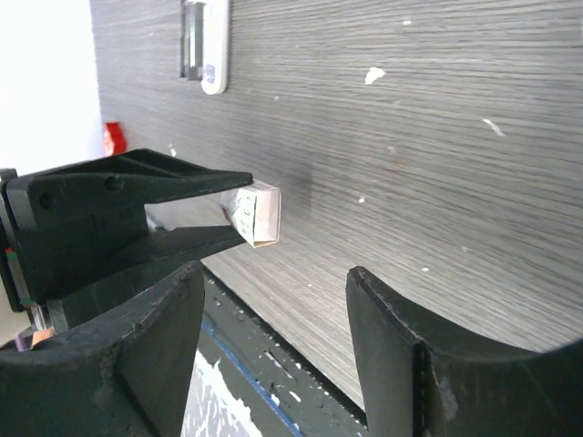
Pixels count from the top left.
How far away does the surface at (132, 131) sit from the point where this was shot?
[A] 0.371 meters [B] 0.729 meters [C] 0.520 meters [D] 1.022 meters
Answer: [C]
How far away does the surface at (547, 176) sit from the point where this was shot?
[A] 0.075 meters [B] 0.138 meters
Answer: [B]
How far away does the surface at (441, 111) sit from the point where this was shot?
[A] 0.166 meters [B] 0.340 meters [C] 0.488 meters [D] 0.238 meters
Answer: [A]
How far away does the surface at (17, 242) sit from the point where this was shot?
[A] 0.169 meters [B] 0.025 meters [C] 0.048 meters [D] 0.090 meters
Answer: [A]
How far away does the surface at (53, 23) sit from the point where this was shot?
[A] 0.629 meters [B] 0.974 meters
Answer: [A]
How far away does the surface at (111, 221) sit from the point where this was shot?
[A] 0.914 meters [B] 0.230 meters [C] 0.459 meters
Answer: [B]
